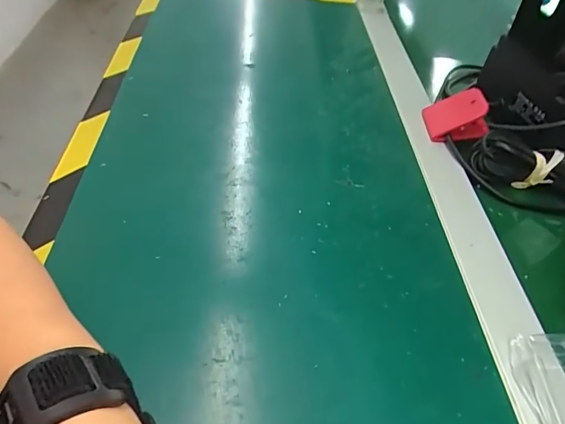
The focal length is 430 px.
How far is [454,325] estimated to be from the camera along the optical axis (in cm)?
27.2

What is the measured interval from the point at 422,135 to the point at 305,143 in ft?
0.378

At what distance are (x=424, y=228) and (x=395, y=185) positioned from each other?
50 millimetres

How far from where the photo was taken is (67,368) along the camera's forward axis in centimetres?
15.5

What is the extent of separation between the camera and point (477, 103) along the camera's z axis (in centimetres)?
39.9

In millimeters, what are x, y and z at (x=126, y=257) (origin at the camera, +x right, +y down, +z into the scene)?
(-218, 64, 599)

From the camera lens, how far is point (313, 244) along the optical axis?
30.5 centimetres

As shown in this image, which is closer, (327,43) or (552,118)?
(552,118)

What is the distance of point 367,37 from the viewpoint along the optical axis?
564mm

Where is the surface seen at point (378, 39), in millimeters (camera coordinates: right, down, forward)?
(135, -243, 602)

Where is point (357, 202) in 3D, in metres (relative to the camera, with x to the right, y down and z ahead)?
(0.060, -0.007, 0.340)

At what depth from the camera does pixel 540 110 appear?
1.312ft

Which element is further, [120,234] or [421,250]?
[120,234]

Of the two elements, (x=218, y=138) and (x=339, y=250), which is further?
(x=218, y=138)

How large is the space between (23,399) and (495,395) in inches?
9.22

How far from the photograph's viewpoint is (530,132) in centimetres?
39.9

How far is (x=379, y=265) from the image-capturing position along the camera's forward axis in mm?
295

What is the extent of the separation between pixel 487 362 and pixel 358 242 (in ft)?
0.362

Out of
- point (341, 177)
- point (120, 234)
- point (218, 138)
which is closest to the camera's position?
point (341, 177)

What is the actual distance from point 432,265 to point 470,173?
128 millimetres

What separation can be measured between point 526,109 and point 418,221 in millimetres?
186

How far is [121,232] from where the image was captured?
1.857 ft

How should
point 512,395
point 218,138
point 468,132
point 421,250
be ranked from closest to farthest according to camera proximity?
point 512,395 < point 421,250 < point 468,132 < point 218,138
